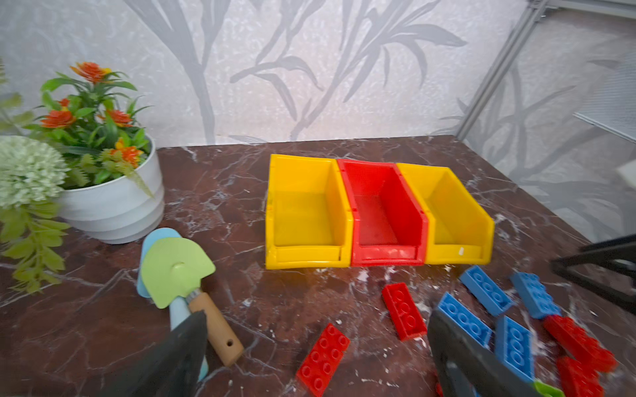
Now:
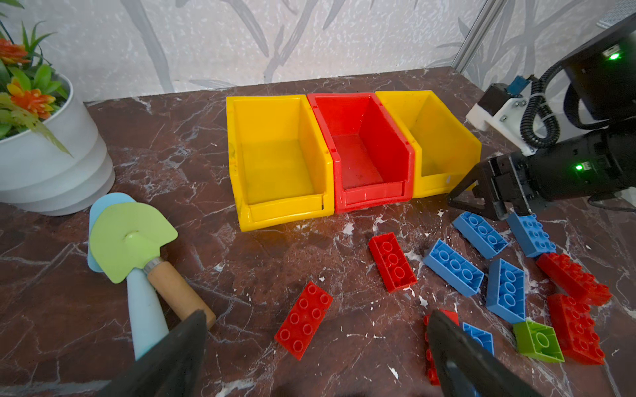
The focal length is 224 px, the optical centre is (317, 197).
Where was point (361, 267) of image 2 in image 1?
[375, 313]
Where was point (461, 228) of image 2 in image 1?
[467, 284]
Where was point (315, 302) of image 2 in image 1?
[334, 342]
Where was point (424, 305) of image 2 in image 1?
hidden
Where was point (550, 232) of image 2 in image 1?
[553, 295]
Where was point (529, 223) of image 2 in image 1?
[532, 284]
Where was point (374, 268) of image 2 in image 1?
[387, 316]
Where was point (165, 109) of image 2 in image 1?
[207, 158]
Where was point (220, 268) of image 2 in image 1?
[247, 303]
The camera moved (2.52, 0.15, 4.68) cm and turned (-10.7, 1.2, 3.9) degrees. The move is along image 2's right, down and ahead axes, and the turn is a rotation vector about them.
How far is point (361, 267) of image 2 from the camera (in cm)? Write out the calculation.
Match in image 1: (375, 313)
Lens distortion: small, but non-square pixels can throw off triangulation
Depth by eye ≈ 29.0 cm
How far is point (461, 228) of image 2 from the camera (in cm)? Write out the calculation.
Match in image 1: (467, 284)
Lens distortion: small
Without the rotation = (467, 284) rotated by (10.7, -1.2, -3.9) degrees = (457, 228)
Shift in x = 457 - 461 = -4 px, too small to triangulate
Depth by eye ≈ 33.2 cm
